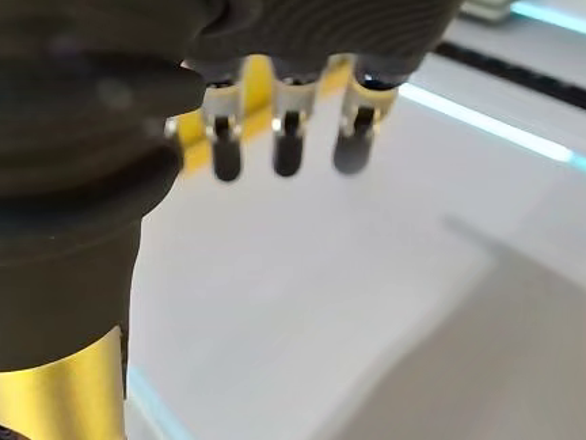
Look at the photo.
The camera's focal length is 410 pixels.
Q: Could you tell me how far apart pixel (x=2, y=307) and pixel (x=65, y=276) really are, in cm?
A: 1.0 centimetres.
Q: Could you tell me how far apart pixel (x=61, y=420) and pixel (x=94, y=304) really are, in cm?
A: 2.5 centimetres.
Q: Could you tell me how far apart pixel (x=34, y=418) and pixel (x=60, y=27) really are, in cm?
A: 6.5 centimetres.
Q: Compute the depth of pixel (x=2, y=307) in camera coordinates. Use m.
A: 0.056 metres.
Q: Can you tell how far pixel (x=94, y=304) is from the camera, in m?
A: 0.066 metres.
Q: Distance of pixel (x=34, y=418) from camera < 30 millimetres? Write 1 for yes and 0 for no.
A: 0
